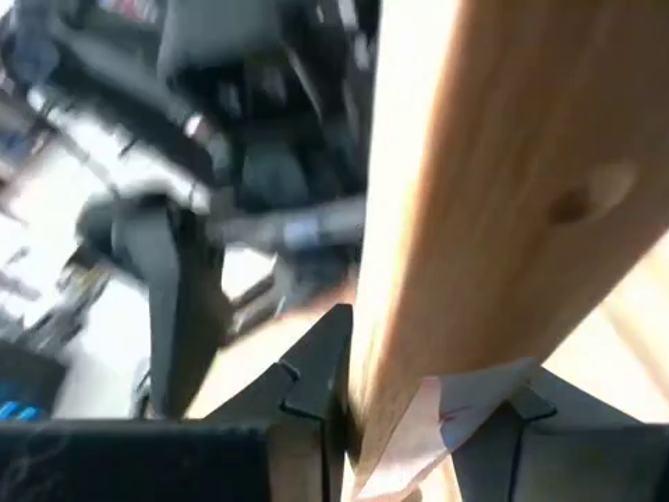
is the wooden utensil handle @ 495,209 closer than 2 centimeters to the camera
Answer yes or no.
No.
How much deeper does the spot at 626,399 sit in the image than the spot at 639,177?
28.6 centimeters more distance.
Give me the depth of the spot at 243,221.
It's roughly 19.9 centimeters from the lens.
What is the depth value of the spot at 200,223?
19.8 centimeters or so.
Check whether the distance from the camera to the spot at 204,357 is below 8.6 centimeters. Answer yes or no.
No.
